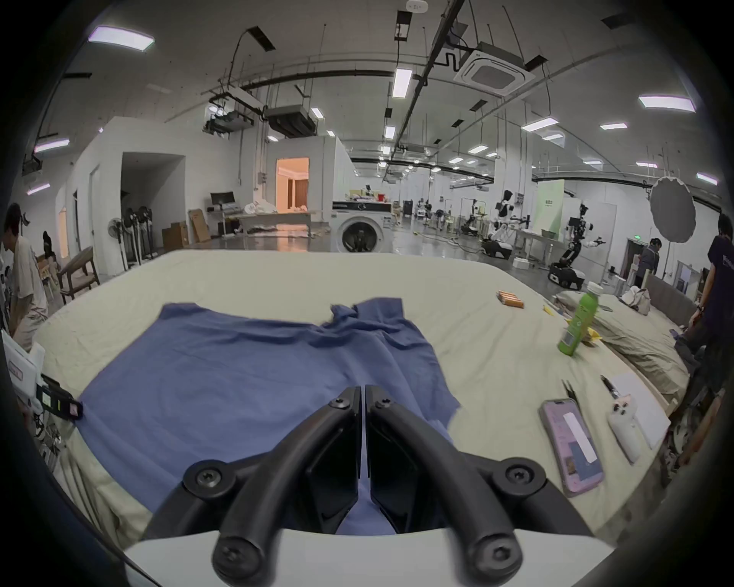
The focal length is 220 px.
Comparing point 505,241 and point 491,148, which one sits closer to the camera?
point 505,241

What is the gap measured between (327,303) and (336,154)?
6.954m

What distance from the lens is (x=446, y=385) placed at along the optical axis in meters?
0.284

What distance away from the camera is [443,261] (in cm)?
100.0

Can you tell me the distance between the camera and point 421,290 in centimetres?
64.9

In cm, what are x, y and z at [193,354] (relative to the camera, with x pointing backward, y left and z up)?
(-30.5, 31.9, -11.0)

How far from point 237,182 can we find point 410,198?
5832 mm

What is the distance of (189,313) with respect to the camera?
0.408 metres

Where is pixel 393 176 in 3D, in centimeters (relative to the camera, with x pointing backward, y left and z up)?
(-703.3, -94.6, 423.0)

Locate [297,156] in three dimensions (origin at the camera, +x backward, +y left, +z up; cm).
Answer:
(-572.1, 217.3, 432.5)

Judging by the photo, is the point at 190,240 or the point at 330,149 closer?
the point at 190,240

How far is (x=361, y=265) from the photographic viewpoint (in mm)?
847

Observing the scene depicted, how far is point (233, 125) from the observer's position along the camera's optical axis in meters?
4.083

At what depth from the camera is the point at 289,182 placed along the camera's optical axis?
21.532ft

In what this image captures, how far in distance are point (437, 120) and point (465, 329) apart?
9.731 m

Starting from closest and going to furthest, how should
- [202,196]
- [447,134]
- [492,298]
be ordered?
[492,298]
[202,196]
[447,134]

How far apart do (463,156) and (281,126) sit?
6.534 m

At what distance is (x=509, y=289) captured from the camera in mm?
719

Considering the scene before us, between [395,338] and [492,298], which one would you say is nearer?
[395,338]

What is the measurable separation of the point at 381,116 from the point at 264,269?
30.053 feet

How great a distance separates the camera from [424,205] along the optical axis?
7.047m

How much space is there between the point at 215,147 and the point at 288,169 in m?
2.659

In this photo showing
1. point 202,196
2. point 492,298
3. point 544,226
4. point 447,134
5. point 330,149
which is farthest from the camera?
point 447,134
